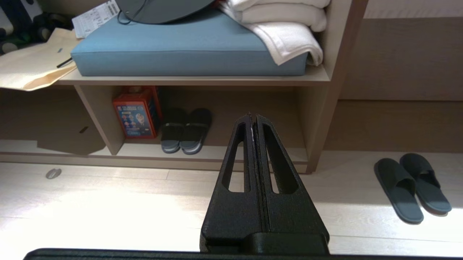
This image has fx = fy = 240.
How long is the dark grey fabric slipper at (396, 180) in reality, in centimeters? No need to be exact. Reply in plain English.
From one end to the other, the dark grey fabric slipper at (396, 180) is roughly 26 centimeters.

